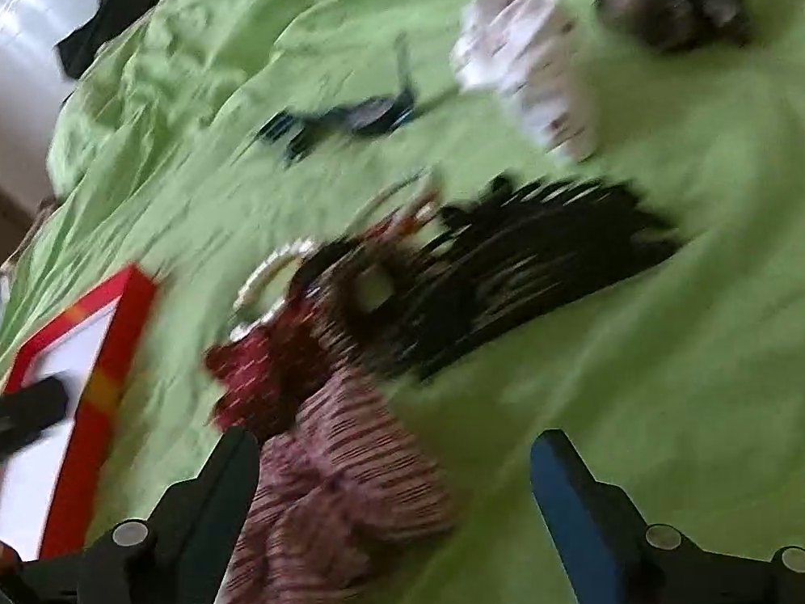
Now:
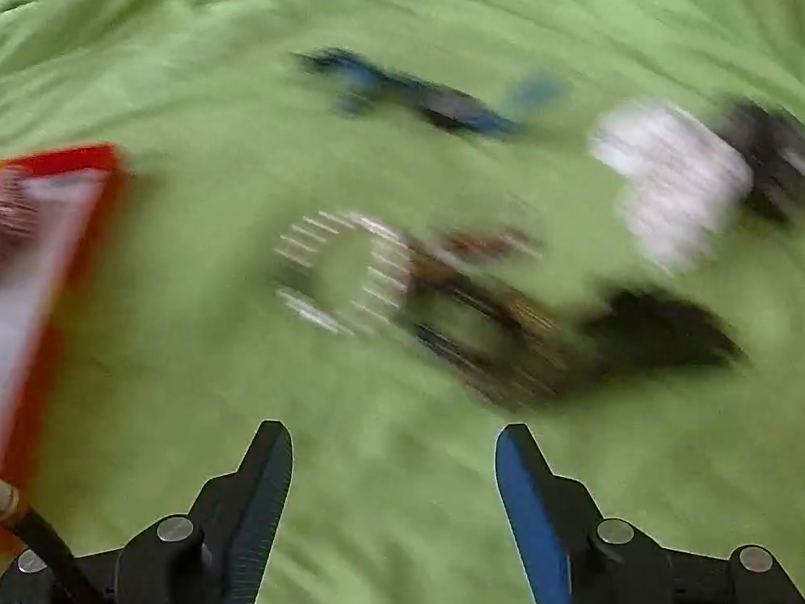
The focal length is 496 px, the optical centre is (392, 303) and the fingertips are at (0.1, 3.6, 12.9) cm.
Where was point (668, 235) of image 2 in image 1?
[538, 124]
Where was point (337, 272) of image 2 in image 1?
[270, 299]
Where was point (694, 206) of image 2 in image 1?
[520, 75]
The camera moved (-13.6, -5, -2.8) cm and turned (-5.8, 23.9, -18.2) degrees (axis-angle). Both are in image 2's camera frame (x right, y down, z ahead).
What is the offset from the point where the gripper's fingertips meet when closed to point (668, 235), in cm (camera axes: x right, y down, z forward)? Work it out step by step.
Match in image 1: (538, 124)
Lens distortion: too large to triangulate
Estimated depth ~ 21.7 cm
Right of the camera ~ 13.7 cm
Down from the camera ~ -3.4 cm
From the fingertips = (right, down, depth) - fingertips = (13.7, -3.4, 21.7) - (0.1, 3.6, 12.9) = (13.6, -7.0, 8.8) cm
Between the fingers? no
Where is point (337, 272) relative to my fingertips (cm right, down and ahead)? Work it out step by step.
Match in image 1: (270, 299)
Lens distortion: small
Without the rotation = (270, 299) rotated by (5.8, -23.9, 18.2) degrees = (29, 157)
Shift in x = 29 - 337 = -308 px
Pixels from centre = 29 - 392 = -363 px
Depth = (focal length * move right - pixels from centre * move ahead) / shift = (496 * (-13.6) - (-363) * (-2.8)) / (-308) = (-6745.6 - 1016.4) / (-308) = -7762 / (-308) = 25.2 cm
Right of the camera = (x - centre x) * depth / focal length = (337 - 392) * 25.2 / 496 = -2.8 cm
Down from the camera = (y - centre y) * depth / focal length = (272 - 303) * 25.2 / 496 = -1.6 cm
From the fingertips = (right, down, depth) - fingertips = (-2.8, -1.6, 25.2) - (0.1, 3.6, 12.9) = (-2.9, -5.2, 12.3) cm
Between the fingers? no
